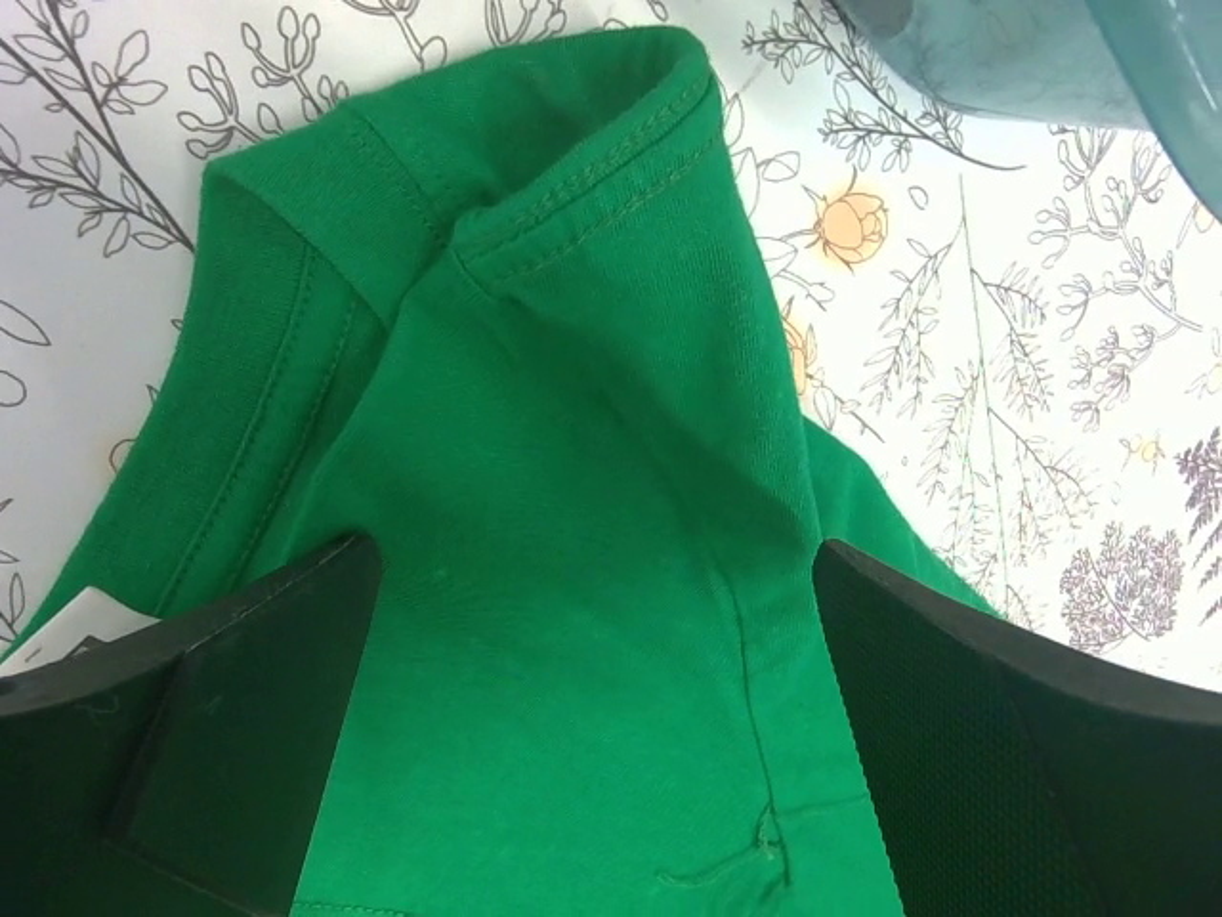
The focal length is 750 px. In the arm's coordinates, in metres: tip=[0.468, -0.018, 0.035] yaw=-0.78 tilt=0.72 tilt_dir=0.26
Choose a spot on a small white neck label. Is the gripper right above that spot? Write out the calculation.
Small white neck label: pixel (90, 619)
Spot straight below the gripper: (558, 527)
Gap right in the image ~ -0.086 m
Gap up in the image ~ -0.001 m
Image right, in the arm's axes = (cos(yaw), sin(yaw)) = (cos(-0.78), sin(-0.78)) = (0.711, -0.703)
Image up, in the arm's axes = (-sin(yaw), cos(yaw)) = (0.703, 0.711)
Move = gap right * image right + gap up * image up = -0.086 * (0.711, -0.703) + (-0.001) * (0.703, 0.711) = (-0.062, 0.060) m
Target = tip + move = (0.468, -0.018) + (-0.062, 0.060) = (0.406, 0.042) m
Distance to move = sqrt((-0.062)**2 + 0.060**2) = 0.086 m
Lined up (within 0.02 m)? 0.086 >= 0.02, so no
